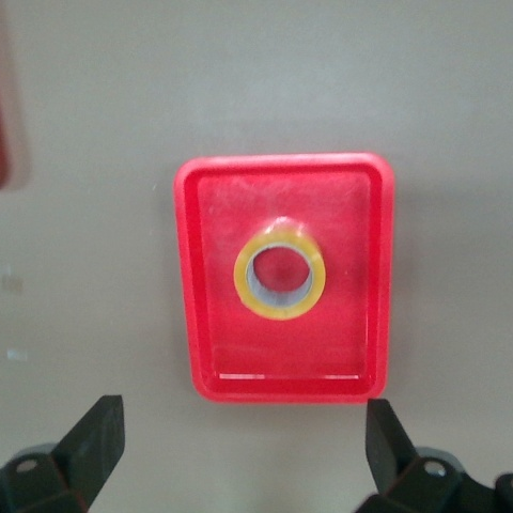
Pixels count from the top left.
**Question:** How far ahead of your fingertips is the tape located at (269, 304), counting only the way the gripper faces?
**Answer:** The tape located at (269, 304) is 34.9 cm ahead.

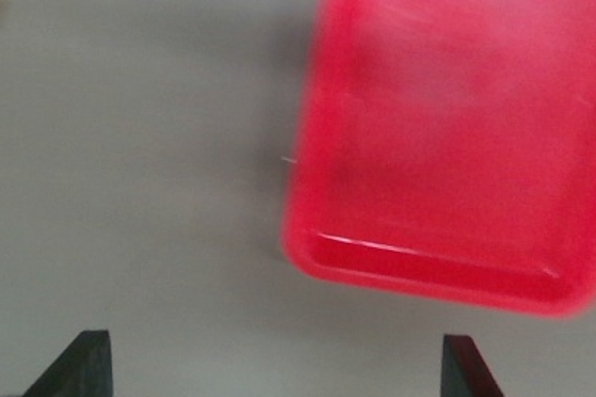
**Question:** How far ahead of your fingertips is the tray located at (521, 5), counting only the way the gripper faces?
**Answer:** The tray located at (521, 5) is 26.4 cm ahead.

